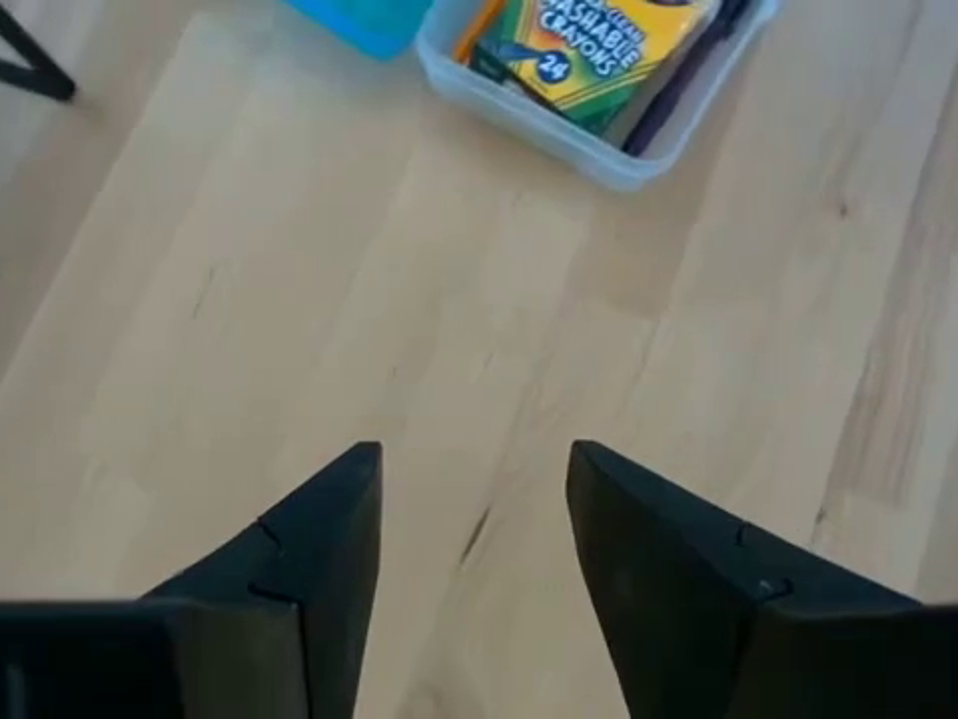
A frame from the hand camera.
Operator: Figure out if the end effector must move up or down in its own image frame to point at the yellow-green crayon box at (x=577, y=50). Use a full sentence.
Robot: Aiming the end effector at the yellow-green crayon box requires, in the camera image, a move up.
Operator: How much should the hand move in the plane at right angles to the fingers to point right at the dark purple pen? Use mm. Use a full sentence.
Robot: Depth aside, aligning with the dark purple pen needs a move of 135 mm to the right and 101 mm up.
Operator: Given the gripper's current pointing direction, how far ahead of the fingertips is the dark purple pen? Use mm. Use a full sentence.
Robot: Along the tool axis, the dark purple pen sits beyond the tool tip by 246 mm.
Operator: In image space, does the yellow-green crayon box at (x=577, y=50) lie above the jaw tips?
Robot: Yes.
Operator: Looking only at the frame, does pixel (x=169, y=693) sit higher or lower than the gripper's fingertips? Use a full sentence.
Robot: Pixel (x=169, y=693) is lower in the frame.
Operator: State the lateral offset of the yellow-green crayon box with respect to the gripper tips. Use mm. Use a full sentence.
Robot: The lateral shift required before the jaws line up with the yellow-green crayon box is 63 mm to the right.
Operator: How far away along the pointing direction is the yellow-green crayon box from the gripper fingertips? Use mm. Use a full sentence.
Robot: Measured along the approach axis, the fingertips are short of the yellow-green crayon box by 225 mm.
